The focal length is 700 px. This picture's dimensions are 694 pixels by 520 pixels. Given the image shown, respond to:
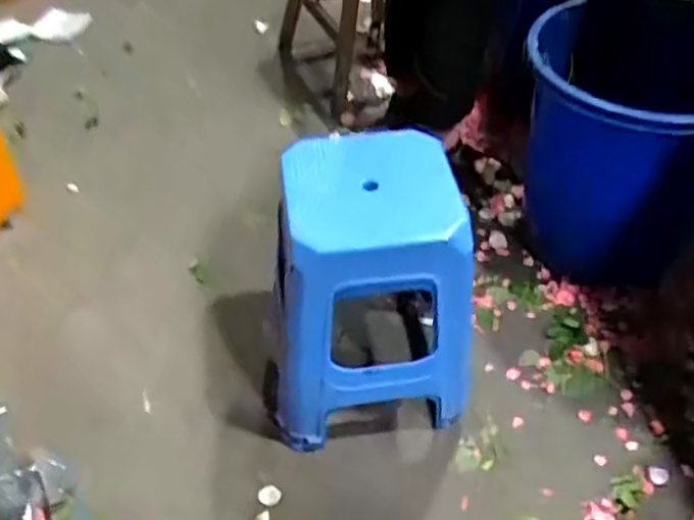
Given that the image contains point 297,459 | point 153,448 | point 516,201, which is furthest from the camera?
point 516,201

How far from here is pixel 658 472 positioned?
139.9 cm

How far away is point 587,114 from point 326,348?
764 mm

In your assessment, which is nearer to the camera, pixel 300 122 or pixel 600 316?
pixel 600 316

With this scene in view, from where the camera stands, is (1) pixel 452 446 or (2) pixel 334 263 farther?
(1) pixel 452 446

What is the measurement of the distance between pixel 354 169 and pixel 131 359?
0.741 metres

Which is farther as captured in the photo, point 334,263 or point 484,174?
point 484,174

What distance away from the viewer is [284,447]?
4.671 feet

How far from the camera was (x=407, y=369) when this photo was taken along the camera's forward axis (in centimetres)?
130.1

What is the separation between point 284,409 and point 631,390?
2.574 feet

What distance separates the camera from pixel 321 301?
1.195 m

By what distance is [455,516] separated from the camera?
141.4 cm

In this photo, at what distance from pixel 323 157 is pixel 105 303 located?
744mm

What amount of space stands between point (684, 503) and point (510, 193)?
39.80 inches

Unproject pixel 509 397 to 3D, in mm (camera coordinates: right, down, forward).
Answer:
(356, 300, 1536)

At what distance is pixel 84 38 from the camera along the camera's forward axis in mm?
2653

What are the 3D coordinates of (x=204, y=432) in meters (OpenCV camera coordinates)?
(-0.274, 0.333, 1.354)

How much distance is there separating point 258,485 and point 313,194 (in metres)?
0.572

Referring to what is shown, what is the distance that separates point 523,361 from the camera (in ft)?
5.356

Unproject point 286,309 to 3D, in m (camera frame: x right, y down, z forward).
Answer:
(-0.107, 0.087, 1.238)

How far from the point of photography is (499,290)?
180.3 centimetres

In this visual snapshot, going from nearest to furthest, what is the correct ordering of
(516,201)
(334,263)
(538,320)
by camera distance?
(334,263) < (538,320) < (516,201)

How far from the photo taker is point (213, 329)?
1568 mm
